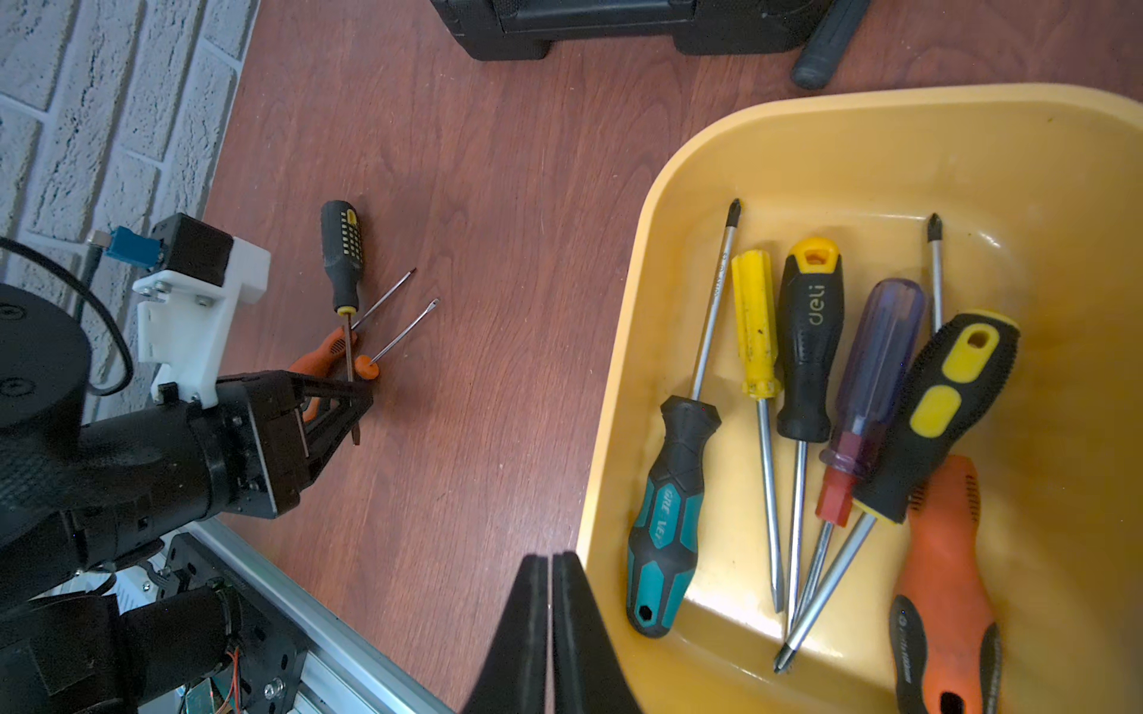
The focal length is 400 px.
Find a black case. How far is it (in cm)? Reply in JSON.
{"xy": [497, 28], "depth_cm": 27.2}
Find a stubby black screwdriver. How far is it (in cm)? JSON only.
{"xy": [339, 216], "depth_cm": 33.9}
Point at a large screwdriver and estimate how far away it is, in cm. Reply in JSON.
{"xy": [664, 531], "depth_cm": 18.6}
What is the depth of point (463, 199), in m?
0.30
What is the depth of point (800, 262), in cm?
18.4
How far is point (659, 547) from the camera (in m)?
0.18
